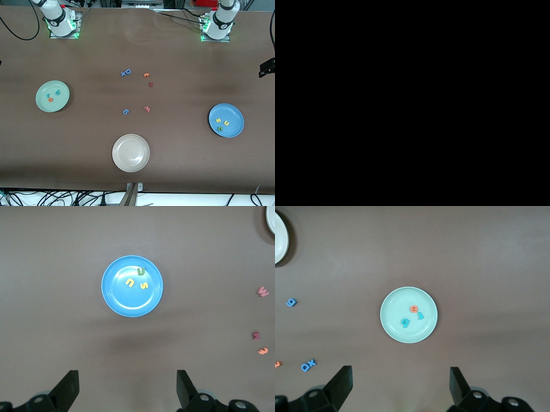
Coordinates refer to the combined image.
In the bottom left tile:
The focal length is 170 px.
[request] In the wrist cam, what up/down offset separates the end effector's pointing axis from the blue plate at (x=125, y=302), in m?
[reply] In the tool frame, the up-or-down offset from the tool line to the blue plate at (x=125, y=302) is 0.055 meters up.
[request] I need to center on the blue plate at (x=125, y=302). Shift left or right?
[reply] The blue plate at (x=125, y=302) is positioned to the gripper's left.
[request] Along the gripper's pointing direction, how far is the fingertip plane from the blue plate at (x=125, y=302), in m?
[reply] Measured along the approach axis, the fingertips are short of the blue plate at (x=125, y=302) by 0.400 meters.
